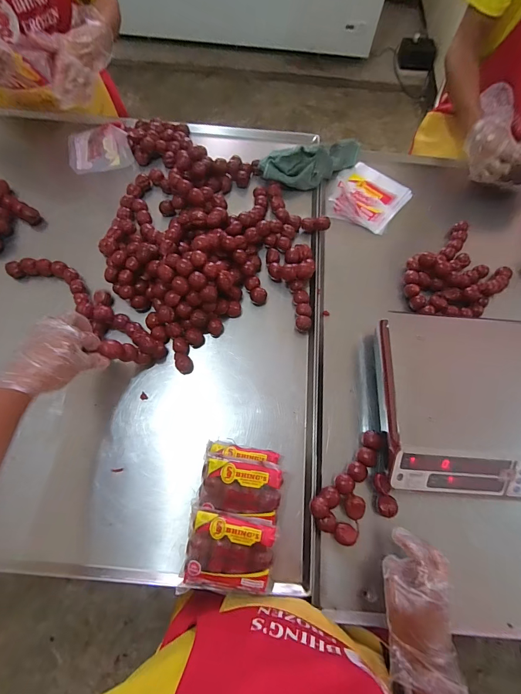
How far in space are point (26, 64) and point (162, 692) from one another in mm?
1184

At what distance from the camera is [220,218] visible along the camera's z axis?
0.758m

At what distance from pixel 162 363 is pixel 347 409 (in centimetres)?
67.6

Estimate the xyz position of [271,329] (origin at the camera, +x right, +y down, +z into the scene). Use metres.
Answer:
(0.026, -0.040, 0.740)

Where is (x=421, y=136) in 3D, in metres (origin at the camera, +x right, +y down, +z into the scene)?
(0.492, -0.643, 1.011)

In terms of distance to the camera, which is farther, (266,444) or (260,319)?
(260,319)

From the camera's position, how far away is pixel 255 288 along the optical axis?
2.398 ft

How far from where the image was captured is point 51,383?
49.3 centimetres

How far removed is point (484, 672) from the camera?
1281 millimetres

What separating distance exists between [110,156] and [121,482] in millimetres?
834

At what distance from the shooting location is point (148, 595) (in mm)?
1242

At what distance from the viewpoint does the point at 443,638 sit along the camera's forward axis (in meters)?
0.472

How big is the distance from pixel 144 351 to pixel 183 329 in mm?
90

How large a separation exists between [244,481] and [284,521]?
13.3 cm

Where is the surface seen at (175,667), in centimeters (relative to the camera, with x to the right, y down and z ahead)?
(-7.3, 27.5, 28.3)

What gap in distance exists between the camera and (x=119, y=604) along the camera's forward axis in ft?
3.984

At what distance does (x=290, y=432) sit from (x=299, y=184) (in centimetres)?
63.6

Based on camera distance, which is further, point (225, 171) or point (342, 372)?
point (342, 372)

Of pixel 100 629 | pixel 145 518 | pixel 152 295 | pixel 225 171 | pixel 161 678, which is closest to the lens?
pixel 161 678

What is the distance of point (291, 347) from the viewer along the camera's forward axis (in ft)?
2.384

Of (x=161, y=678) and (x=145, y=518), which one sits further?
(x=145, y=518)

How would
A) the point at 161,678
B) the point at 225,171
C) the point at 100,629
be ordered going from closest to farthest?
the point at 161,678
the point at 225,171
the point at 100,629

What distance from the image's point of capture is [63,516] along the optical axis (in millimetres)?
601
